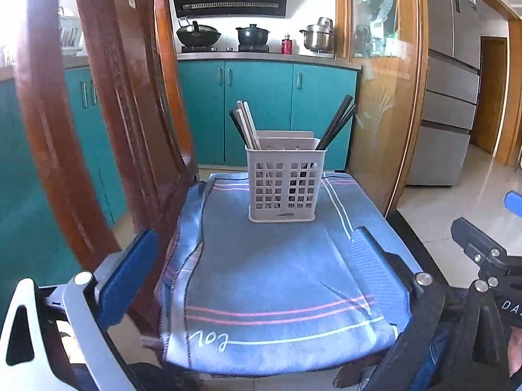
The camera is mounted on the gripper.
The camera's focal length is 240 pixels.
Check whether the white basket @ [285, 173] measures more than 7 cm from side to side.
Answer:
yes
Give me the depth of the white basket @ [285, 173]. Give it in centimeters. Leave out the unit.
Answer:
42.5
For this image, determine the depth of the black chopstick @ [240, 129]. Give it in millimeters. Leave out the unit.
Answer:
388
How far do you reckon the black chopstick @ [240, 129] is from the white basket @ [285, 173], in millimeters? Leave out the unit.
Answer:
114
